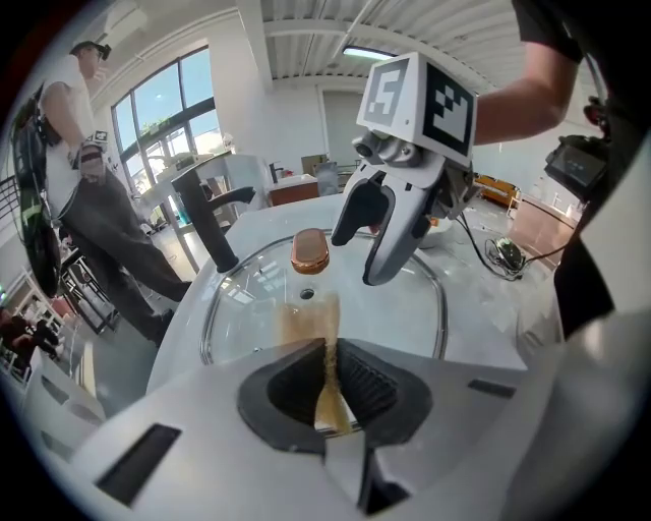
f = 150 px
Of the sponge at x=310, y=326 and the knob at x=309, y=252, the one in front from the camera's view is the sponge.
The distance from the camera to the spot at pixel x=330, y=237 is 31 cm.
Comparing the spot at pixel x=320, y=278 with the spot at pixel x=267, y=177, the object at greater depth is the spot at pixel x=267, y=177.
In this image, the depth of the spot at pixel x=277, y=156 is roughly 305 cm.
